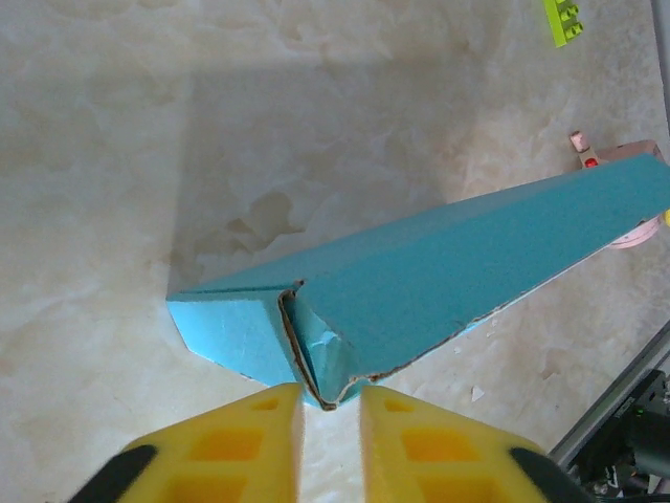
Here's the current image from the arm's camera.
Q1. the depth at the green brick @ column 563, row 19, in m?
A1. 0.375 meters

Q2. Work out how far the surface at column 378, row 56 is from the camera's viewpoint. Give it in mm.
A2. 269 millimeters

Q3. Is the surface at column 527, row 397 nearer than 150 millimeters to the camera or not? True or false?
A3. false

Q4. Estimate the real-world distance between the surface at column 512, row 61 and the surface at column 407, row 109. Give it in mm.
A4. 139 millimeters

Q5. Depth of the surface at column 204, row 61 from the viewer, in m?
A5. 0.207 meters

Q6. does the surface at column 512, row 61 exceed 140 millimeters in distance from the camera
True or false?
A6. true

